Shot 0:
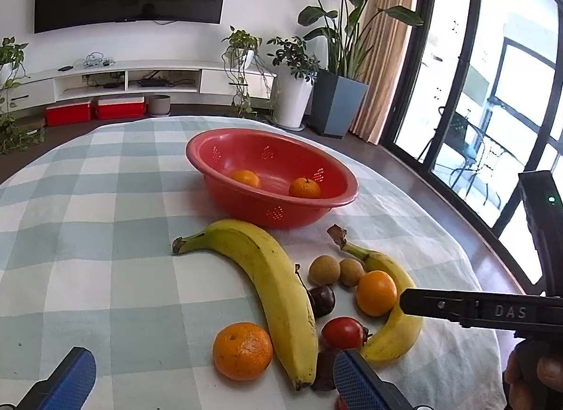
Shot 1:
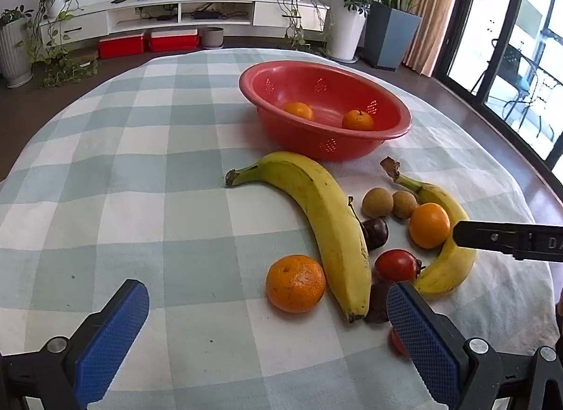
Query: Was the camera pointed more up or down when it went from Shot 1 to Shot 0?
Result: up
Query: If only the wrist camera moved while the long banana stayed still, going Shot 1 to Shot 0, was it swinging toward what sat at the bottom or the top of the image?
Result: the top
